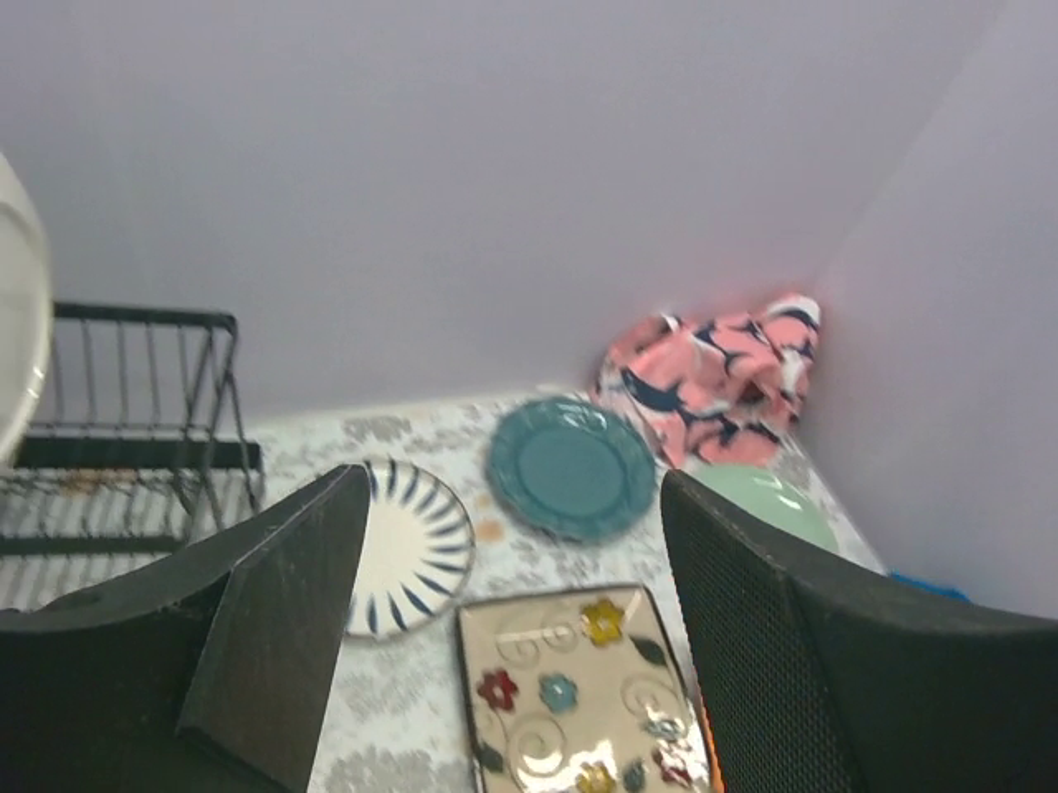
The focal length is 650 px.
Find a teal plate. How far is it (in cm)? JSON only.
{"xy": [571, 466], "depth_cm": 77.9}
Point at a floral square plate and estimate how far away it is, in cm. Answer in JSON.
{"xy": [579, 706], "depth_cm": 59.8}
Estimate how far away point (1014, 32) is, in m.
0.640
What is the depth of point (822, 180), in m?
0.760
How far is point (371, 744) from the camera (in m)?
0.550
